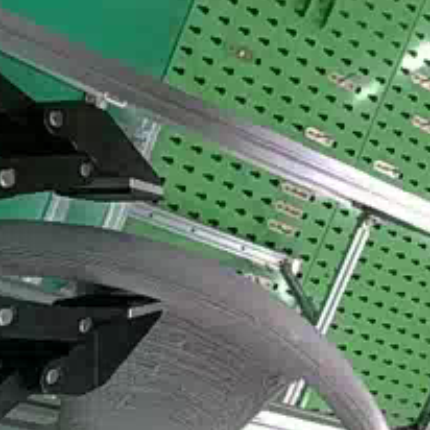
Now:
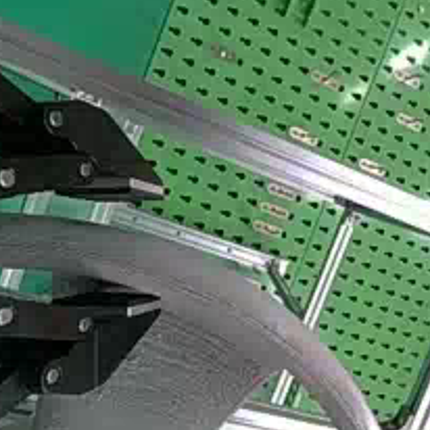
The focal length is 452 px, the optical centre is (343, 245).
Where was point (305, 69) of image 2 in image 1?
[322, 70]
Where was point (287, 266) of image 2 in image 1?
[299, 265]
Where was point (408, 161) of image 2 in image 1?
[421, 163]
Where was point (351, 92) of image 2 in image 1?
[368, 94]
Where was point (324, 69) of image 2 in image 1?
[341, 71]
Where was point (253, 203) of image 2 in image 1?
[267, 202]
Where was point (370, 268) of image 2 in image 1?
[381, 268]
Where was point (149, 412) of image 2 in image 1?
[197, 418]
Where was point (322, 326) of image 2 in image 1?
[333, 325]
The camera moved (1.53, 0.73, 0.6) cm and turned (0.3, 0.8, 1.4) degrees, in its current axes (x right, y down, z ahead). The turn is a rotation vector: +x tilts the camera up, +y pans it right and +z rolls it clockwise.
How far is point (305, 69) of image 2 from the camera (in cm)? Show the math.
Match in image 1: (322, 70)
Lens distortion: small
Without the rotation = (322, 70) rotated by (-0.3, -0.8, -1.4) degrees = (311, 73)
Disparity in x = 311 - 305 = 6 px, too small to triangulate
Depth by eye ~ 111.1 cm
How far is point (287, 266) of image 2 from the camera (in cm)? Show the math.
Match in image 1: (299, 265)
Lens distortion: small
Without the rotation = (299, 265) rotated by (-0.3, -0.8, -1.4) degrees = (293, 269)
Disparity in x = 293 - 287 = 6 px, too small to triangulate
Depth by eye ~ 116.6 cm
